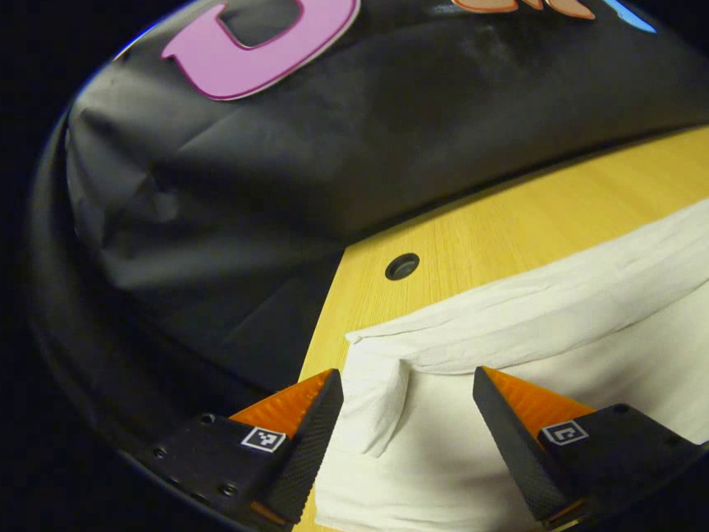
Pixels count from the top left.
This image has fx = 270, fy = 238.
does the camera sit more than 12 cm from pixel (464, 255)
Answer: Yes
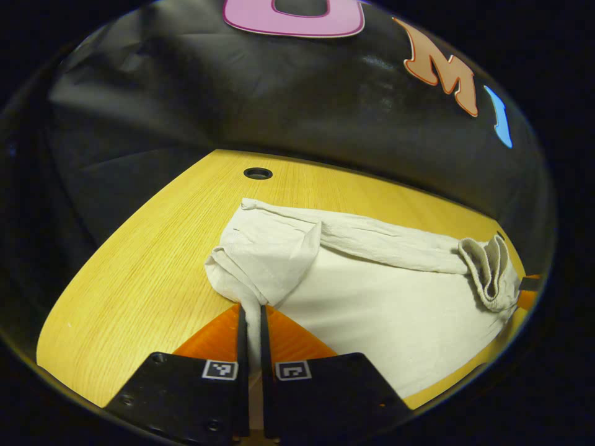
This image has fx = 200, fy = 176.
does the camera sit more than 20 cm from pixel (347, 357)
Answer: No
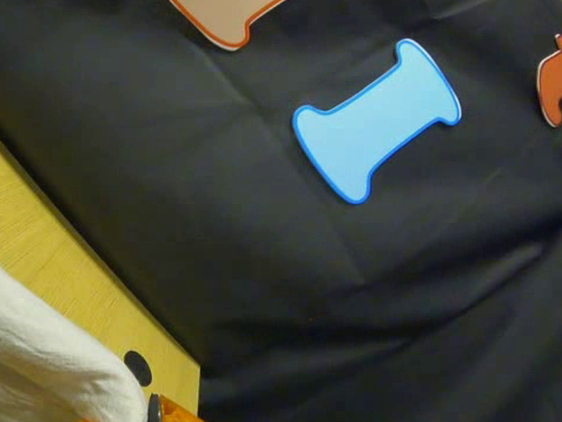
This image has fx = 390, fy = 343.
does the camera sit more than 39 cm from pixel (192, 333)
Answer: Yes
